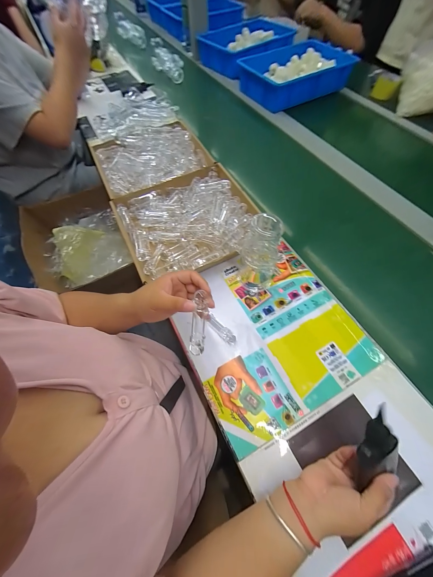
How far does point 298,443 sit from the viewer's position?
0.346 meters

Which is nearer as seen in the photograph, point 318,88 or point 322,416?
point 322,416

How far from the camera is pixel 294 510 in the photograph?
10.33 inches

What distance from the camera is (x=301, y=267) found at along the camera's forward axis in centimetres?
49.5

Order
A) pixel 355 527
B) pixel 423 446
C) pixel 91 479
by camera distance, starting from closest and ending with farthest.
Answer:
pixel 91 479 → pixel 355 527 → pixel 423 446

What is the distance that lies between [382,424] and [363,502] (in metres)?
0.093

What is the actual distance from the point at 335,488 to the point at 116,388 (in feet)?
1.005

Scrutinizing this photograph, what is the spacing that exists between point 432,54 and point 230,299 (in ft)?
3.925

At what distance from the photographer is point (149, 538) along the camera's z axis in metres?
0.200

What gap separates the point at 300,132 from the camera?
76.0 cm

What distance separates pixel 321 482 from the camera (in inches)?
10.97

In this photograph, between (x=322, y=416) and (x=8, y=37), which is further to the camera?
(x=8, y=37)

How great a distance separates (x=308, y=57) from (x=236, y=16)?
0.642 meters

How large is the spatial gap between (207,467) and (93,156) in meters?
0.868

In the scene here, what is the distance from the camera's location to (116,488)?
19.3 cm

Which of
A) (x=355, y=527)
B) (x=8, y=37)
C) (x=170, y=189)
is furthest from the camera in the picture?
(x=8, y=37)

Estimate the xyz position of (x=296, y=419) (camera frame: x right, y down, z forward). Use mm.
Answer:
(137, 224, 361)

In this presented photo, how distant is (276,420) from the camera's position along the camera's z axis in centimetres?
36.2

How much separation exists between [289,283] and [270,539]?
396 millimetres

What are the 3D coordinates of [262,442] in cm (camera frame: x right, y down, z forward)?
(7.6, 25.4, 35.0)

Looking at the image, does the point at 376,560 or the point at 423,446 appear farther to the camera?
the point at 423,446

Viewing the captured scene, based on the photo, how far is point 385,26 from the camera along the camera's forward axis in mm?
1108

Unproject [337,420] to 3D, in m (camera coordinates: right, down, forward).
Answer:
(0.205, 0.224, 0.357)
